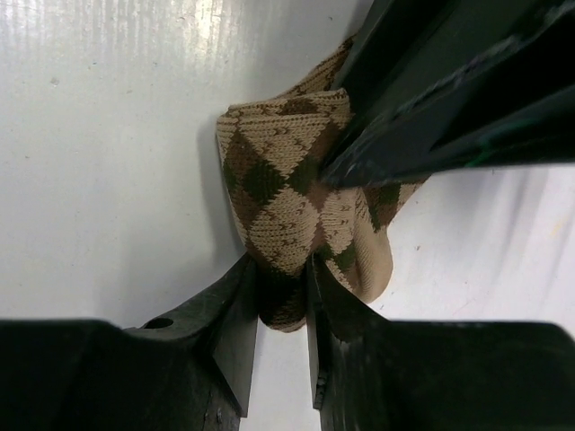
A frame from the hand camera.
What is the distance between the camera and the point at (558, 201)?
24.9 centimetres.

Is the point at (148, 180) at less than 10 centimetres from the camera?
No.

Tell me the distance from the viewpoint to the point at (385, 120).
9.6 centimetres.

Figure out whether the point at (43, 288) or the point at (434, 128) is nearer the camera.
The point at (434, 128).

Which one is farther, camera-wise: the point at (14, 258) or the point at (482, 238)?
The point at (482, 238).

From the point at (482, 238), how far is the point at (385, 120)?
16.5 centimetres.

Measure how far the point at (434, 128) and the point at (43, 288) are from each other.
14.0 centimetres.

